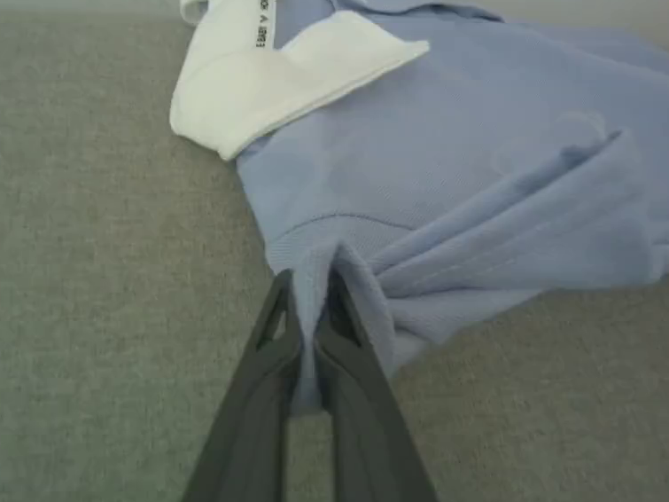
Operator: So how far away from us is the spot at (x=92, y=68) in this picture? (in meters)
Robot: roughly 0.208 meters
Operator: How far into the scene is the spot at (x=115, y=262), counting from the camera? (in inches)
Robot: roughly 6.3 inches
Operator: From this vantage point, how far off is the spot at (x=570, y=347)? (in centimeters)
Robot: roughly 17.8 centimeters
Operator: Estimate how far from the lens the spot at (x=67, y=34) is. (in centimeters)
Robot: roughly 21.9 centimeters
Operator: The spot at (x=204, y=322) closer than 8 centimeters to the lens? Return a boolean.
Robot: false
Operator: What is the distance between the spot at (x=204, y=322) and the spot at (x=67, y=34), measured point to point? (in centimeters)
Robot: roughly 18.3 centimeters
